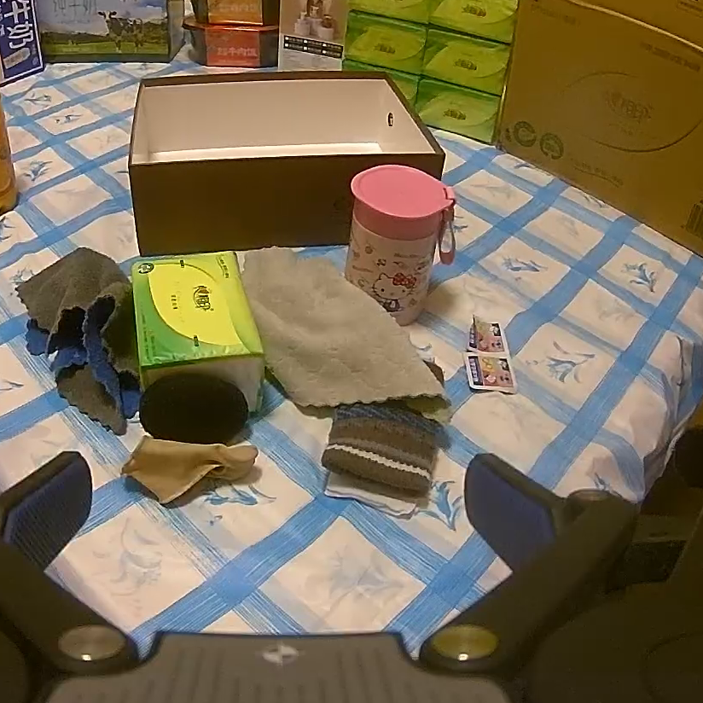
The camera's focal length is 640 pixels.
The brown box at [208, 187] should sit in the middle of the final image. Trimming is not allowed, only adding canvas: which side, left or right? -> Left.
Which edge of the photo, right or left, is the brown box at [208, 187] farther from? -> Right.
